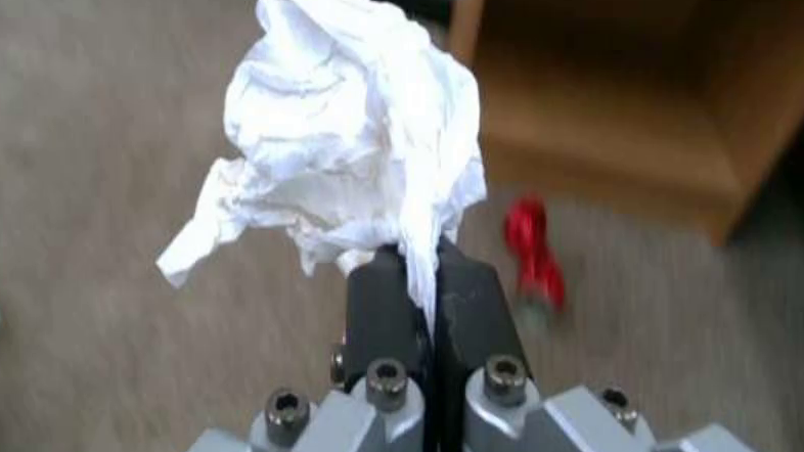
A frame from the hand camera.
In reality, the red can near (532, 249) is two inches wide.
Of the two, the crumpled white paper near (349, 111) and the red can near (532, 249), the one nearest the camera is the crumpled white paper.
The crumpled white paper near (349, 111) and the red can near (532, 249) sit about twenty inches from each other.
